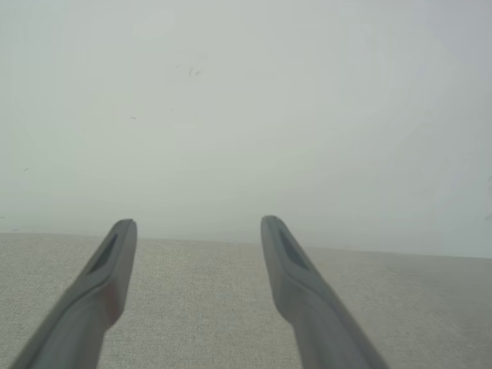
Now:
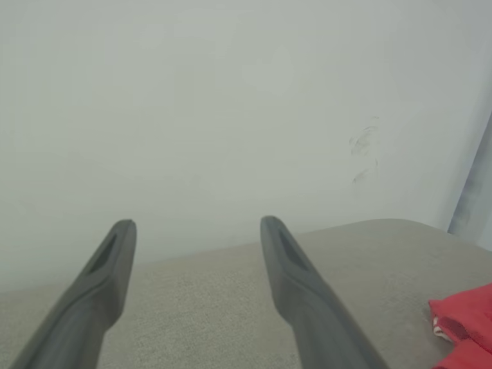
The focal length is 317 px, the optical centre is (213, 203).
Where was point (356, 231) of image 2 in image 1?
[480, 262]
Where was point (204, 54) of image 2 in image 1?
[363, 82]
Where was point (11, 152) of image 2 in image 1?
[201, 142]
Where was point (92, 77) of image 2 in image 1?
[270, 93]
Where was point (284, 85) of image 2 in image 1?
[432, 115]
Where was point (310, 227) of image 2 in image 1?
[429, 252]
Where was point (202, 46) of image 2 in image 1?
[363, 75]
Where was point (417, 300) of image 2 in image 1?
out of view
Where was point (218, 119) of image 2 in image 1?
[363, 138]
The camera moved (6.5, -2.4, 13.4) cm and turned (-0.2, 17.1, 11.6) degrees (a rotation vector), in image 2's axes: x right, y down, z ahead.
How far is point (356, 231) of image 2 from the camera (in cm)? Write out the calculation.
In image 1: (480, 262)
Lens distortion: too large to triangulate
Estimated depth ≈ 53.8 cm
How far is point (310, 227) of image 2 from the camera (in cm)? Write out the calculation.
In image 1: (429, 252)
Lens distortion: small
Without the rotation = (429, 252) rotated by (0.2, -17.1, -11.6) degrees = (316, 215)
Disparity in y = 215 - 227 = -12 px
Pixels from centre = 215 - 203 = 12 px
Depth = (focal length · move down - pixels from centre · move ahead) / disparity = (317 · (-2.4) - 12 · 13.4) / (-12) = (-760.8 - 160.8) / (-12) = -921.6 / (-12) = 76.8 cm
